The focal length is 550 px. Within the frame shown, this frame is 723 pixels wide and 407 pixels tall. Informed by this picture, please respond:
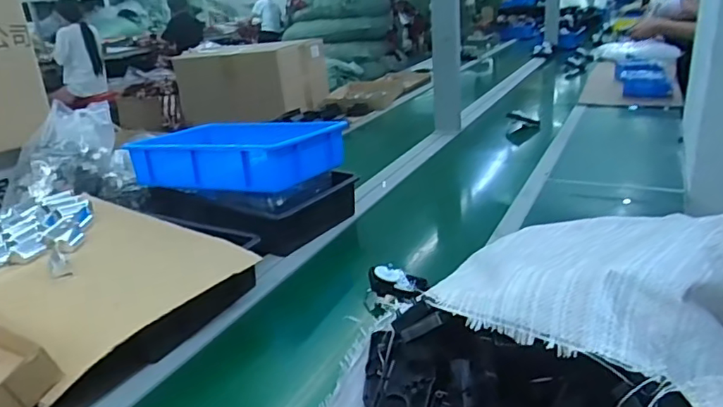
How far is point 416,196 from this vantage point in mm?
1676

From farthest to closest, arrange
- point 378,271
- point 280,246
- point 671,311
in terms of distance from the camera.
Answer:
1. point 280,246
2. point 378,271
3. point 671,311

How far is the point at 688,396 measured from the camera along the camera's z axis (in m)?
0.488

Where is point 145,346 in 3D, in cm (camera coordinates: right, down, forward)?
(-30.4, 20.1, 77.5)

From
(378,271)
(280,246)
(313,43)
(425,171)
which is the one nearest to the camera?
(378,271)

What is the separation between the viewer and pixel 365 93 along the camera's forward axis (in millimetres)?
2243

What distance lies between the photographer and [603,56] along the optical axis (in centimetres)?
231.4

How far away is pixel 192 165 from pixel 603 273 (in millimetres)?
772

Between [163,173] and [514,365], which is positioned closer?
[514,365]

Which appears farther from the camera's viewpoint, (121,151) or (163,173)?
(121,151)

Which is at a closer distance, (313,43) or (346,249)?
(346,249)

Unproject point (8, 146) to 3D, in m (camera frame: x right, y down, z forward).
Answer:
(-0.732, -0.118, 1.142)

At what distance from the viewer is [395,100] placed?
2131mm

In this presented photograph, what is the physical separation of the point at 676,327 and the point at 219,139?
869mm

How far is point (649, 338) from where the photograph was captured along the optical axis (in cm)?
53.8

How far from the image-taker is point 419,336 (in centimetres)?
65.4

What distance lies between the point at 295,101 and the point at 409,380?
1.627 metres

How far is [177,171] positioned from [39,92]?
14.90 inches

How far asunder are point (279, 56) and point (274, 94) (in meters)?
0.144

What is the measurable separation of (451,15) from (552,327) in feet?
3.670

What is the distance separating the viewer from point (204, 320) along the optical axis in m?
0.840

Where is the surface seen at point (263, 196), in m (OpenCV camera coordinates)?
(-0.185, -0.014, 1.040)

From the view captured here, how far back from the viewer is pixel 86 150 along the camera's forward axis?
123.3cm
